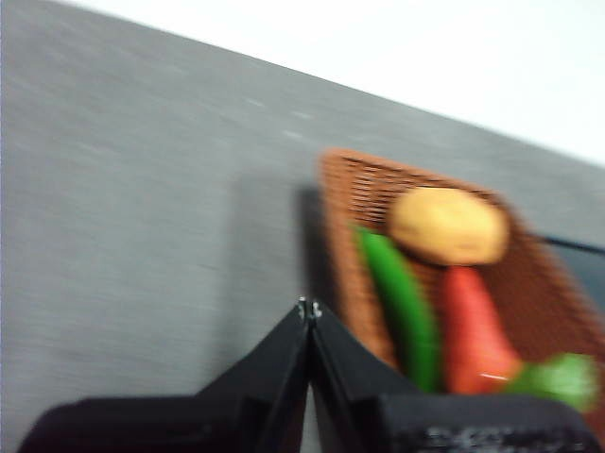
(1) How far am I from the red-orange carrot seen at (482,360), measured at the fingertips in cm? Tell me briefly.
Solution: Estimated at 16.2 cm.
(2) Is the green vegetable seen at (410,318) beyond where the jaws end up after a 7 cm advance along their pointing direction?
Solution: yes
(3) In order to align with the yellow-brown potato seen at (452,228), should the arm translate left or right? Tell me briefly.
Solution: That's right.
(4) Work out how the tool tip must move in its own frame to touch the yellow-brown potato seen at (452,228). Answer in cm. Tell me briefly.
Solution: Shift 11.2 cm right, 4.8 cm down and 20.0 cm forward.
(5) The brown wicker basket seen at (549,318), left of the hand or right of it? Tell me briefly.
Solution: Right, judging by the image.
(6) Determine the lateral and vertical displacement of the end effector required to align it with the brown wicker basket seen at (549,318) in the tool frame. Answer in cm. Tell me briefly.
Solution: Go 17.6 cm right and 10.2 cm down.
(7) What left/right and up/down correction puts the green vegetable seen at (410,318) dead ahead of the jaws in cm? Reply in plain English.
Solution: 6.4 cm right and 7.8 cm down to line up with the green vegetable seen at (410,318).
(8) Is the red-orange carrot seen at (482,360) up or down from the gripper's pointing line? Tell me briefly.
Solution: It's down in the gripper's frame.
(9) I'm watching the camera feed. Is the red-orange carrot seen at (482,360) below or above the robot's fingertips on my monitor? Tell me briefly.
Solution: The red-orange carrot seen at (482,360) appears below the robot's fingertips in the picture.
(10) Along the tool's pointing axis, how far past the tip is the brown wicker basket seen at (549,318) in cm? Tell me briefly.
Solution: 15.8 cm or so.
